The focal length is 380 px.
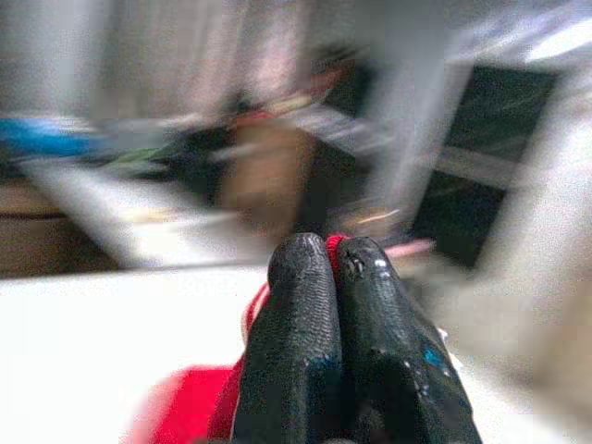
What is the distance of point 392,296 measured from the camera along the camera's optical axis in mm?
66

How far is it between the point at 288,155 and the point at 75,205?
0.511 metres

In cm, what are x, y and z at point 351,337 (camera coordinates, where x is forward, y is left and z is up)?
(6.4, -0.9, -1.9)

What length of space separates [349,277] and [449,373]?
2.4 centimetres

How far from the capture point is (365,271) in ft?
0.239

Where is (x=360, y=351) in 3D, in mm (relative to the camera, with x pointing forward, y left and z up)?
(60, -10, -20)

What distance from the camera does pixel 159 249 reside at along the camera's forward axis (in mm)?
827

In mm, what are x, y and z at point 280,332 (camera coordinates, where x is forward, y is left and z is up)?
(60, 3, -17)

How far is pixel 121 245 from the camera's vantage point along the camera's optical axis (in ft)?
2.601

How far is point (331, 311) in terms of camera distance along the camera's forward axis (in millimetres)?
65

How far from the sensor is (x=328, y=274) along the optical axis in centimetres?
7.3

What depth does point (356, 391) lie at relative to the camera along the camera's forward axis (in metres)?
0.061

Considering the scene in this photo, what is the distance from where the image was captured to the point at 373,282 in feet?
0.228

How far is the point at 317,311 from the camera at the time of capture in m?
0.063
